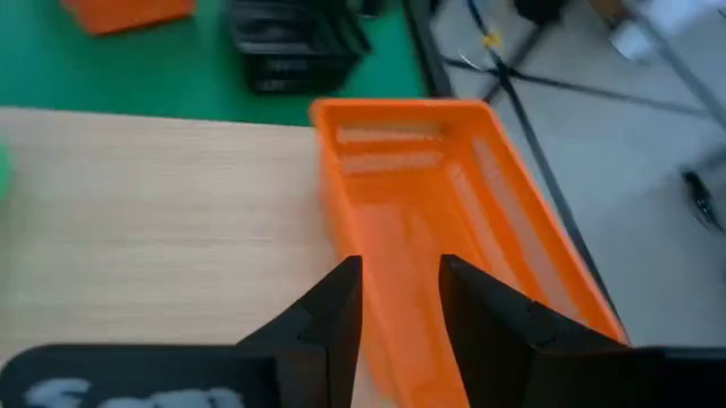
Question: The orange basket located at (109, 20): nearer than 20 in to the end effector's fingertips?
Answer: Yes.

Question: How far from the tips of my gripper is the black basket located at (288, 24)?
Answer: 13.6 in.

